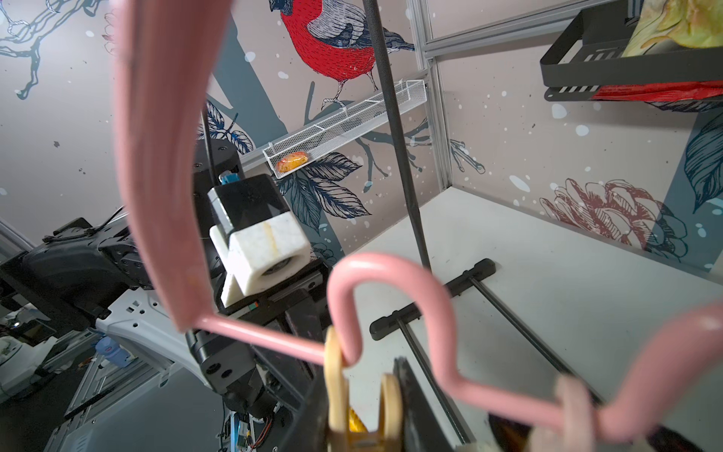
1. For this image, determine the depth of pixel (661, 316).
41.6 centimetres
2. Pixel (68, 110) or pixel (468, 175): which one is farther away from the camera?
pixel (468, 175)
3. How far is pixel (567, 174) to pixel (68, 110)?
105.2 centimetres
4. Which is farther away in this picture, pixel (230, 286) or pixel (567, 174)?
pixel (567, 174)
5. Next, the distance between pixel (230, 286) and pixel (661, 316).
63.8 centimetres
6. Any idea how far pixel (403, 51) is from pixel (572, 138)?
48.4 centimetres
